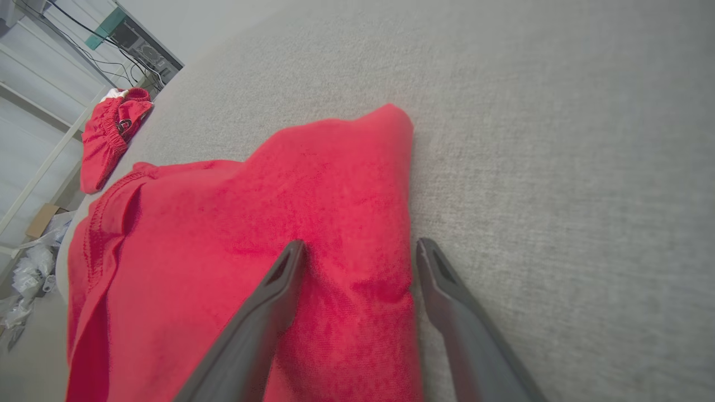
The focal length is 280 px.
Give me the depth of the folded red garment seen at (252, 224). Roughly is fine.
about 12 centimeters
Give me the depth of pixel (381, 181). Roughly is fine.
about 10 centimeters
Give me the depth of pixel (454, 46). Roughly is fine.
about 14 centimeters
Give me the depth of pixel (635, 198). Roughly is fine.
about 8 centimeters
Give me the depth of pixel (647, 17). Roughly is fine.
about 10 centimeters
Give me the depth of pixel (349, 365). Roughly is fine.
about 8 centimeters
